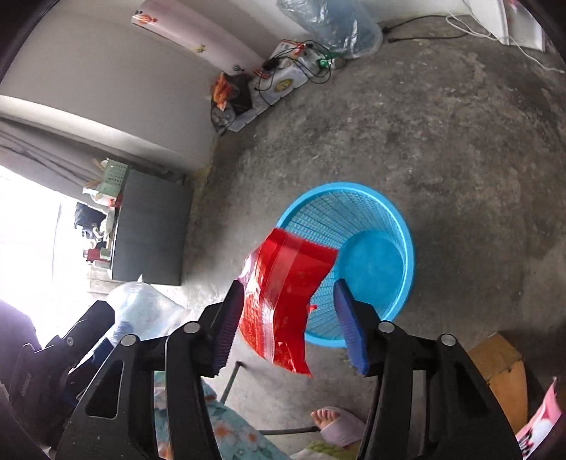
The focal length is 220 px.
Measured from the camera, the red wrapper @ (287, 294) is 10.9 centimetres away.
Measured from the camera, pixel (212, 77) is 99.4 centimetres away.
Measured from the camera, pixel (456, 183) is 37.4 centimetres away.
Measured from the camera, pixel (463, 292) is 33.1 centimetres away.
